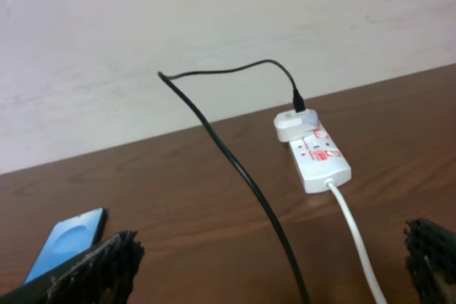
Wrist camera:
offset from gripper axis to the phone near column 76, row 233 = 25.9 centimeters left, 18.6 centimeters down
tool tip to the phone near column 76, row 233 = 38.6 centimeters
